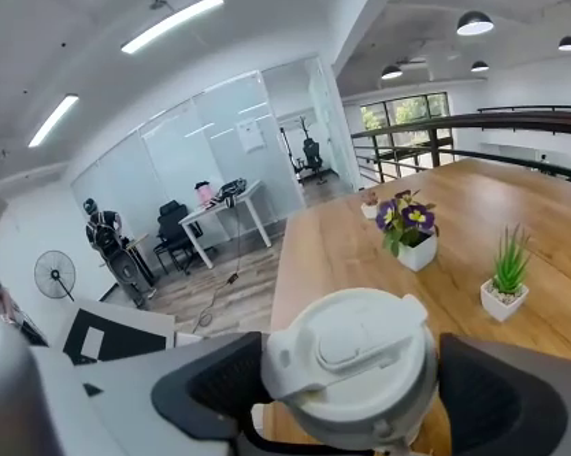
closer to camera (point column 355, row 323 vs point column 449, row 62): point column 355, row 323
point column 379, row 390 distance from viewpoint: 7.1 centimeters
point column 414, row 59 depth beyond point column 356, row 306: 328.9 centimeters
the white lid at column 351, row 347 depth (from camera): 7.4 centimeters
